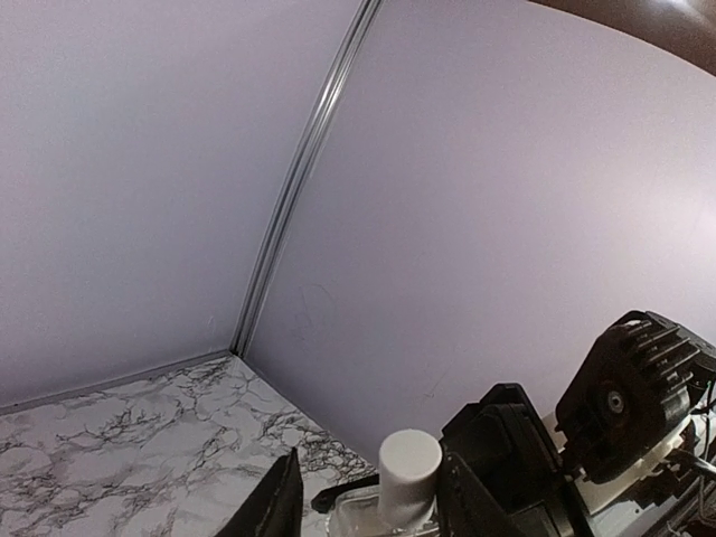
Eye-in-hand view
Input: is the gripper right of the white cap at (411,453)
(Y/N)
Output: N
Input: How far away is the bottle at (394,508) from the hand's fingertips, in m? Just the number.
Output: 0.013
